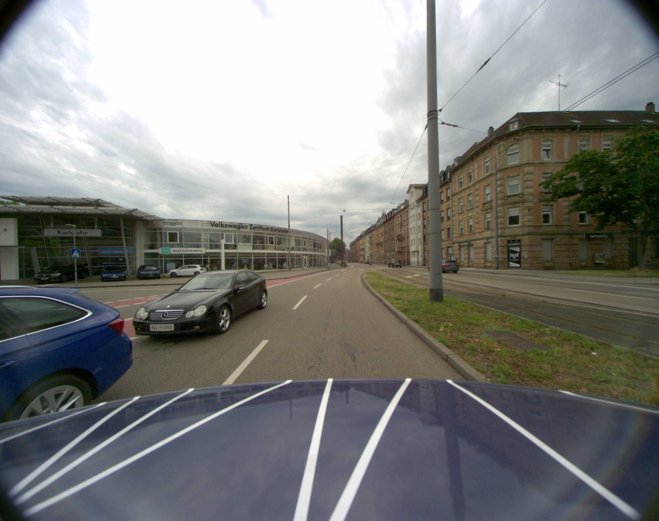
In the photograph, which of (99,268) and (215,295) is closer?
(215,295)

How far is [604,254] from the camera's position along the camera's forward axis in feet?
84.2

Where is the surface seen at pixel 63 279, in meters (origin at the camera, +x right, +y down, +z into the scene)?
(-25.35, 1.53, 21.97)

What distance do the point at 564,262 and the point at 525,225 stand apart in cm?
574

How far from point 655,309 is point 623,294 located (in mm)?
4139

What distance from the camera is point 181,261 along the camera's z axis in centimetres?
3589

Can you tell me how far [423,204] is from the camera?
4697 cm

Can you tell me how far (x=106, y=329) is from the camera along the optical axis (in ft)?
8.54

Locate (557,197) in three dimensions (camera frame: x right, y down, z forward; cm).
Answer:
(2098, -605, 2138)

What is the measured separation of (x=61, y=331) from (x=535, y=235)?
34.0 metres

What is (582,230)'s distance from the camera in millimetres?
25275

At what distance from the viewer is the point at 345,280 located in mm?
19601

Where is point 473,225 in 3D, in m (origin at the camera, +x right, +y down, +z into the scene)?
(20.50, -5.39, 33.38)

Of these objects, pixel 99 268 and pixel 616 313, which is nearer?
pixel 616 313

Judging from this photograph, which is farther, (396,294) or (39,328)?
(396,294)

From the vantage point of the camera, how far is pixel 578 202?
20.2 metres

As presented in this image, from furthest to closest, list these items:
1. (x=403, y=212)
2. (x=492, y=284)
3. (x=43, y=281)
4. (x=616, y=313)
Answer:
(x=403, y=212) > (x=43, y=281) > (x=492, y=284) > (x=616, y=313)

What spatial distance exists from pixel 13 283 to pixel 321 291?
31.0 m

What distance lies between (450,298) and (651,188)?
21.8 metres

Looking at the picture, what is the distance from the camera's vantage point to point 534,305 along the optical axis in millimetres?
8000

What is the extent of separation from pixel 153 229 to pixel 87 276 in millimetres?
8518

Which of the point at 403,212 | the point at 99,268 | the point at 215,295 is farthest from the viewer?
the point at 403,212

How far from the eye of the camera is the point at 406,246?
2368 inches
